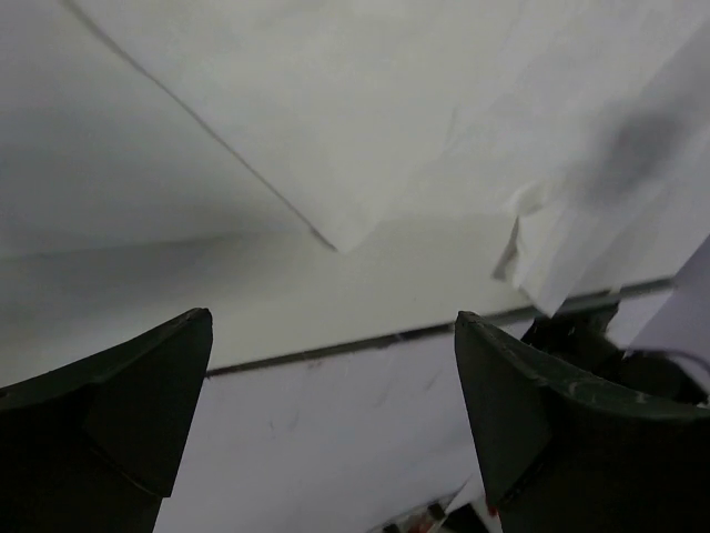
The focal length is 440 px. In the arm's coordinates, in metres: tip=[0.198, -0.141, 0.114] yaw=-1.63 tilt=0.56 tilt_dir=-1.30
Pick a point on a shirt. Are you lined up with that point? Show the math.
Shirt: at (388, 111)
Going straight down, the gripper lands at: (236, 192)
Error right in the picture ~ 0.086 m
Error up in the picture ~ 0.025 m
Picture right, in the arm's axes = (cos(yaw), sin(yaw)) = (cos(-1.63), sin(-1.63)) = (-0.059, -0.998)
Picture up, in the arm's axes = (-sin(yaw), cos(yaw)) = (0.998, -0.059)
Move = error right * picture right + error up * picture up = 0.086 * (-0.059, -0.998) + 0.025 * (0.998, -0.059) = (0.020, -0.087) m
New position = tip + move = (0.198, -0.141) + (0.020, -0.087) = (0.218, -0.228) m
Length of the move = sqrt(0.020**2 + (-0.087)**2) = 0.089 m
Lined up (within 0.02 m)? 0.089 >= 0.02, so no
